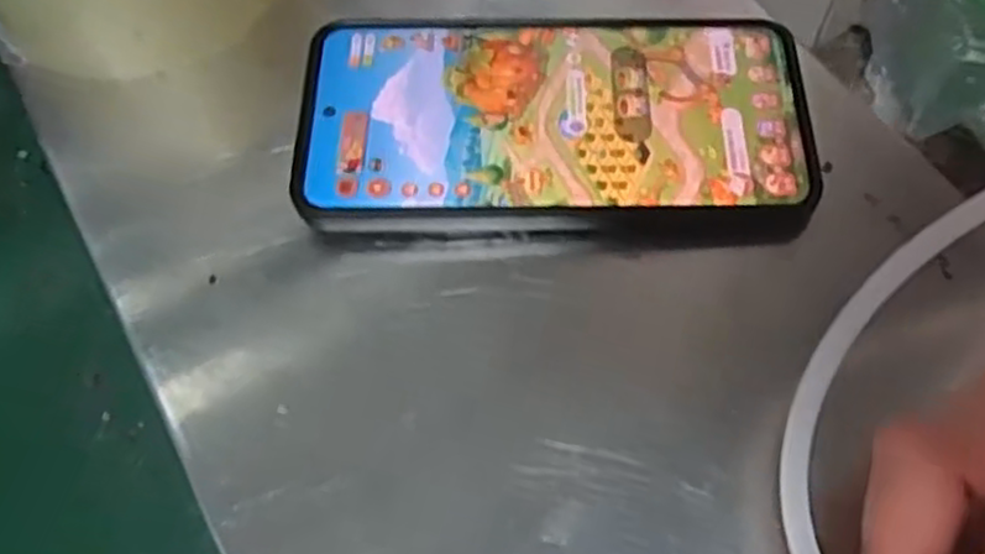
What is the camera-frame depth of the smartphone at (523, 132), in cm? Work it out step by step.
Edge pixels: (296, 132), (812, 132)
True span across the line of sight: about 16.8 cm
Span in pixels = 812 - 296 = 516 px
Focal length: about 860 px
Distance = focal length * true span / span in pixels = 860 * 16.8 / 516 = 28.0 cm
